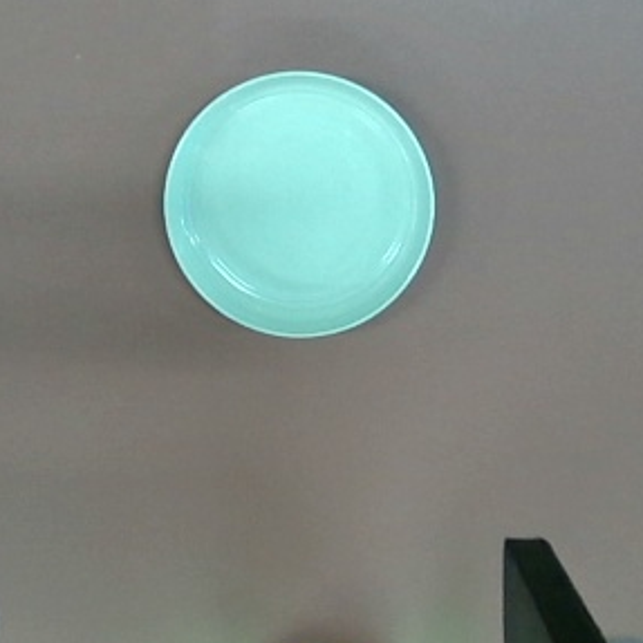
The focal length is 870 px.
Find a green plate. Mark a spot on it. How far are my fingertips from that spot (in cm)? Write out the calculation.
Where the fingertips would meet: at (248, 556), depth: about 16.4 cm
Green plate: at (296, 180), depth: about 65.3 cm
Ahead = object depth - fingertip depth = 65.3 - 16.4 = 48.9 cm
Right of the fingertips: about 0.4 cm
Down from the fingertips: about -10.5 cm
Distance = sqrt(ahead^2 + right^2 + down^2) = sqrt(48.9^2 + 0.4^2 + (-10.5)^2) = 50.0 cm
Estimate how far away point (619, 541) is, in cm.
70.9
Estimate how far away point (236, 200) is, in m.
0.658
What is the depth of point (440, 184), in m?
0.653
